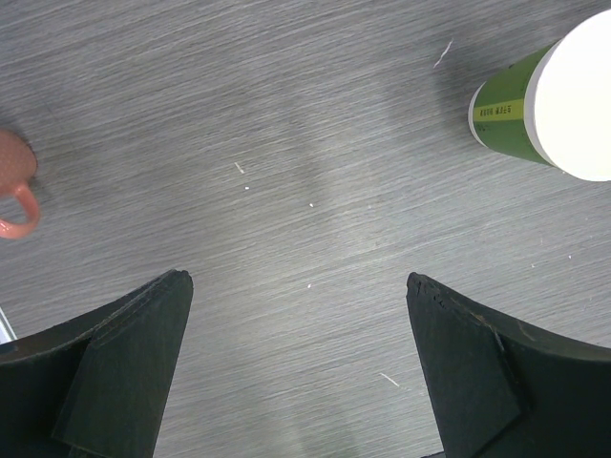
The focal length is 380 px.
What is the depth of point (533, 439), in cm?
7.1
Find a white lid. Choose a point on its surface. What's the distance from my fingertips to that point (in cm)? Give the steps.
Where the fingertips would meet: at (297, 277), depth ≈ 14.9 cm
White lid: at (571, 112), depth ≈ 19.9 cm
Ahead = object depth - fingertip depth = 19.9 - 14.9 = 5.0 cm
Right of the fingertips ≈ 14.6 cm
Down from the fingertips ≈ -8.2 cm
Total distance = √(ahead² + right² + down²) = √(5.0² + 14.6² + (-8.2)²) = 17.5 cm
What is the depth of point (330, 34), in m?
0.287
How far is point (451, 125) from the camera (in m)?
0.306
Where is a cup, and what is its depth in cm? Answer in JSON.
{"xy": [17, 161], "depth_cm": 27.3}
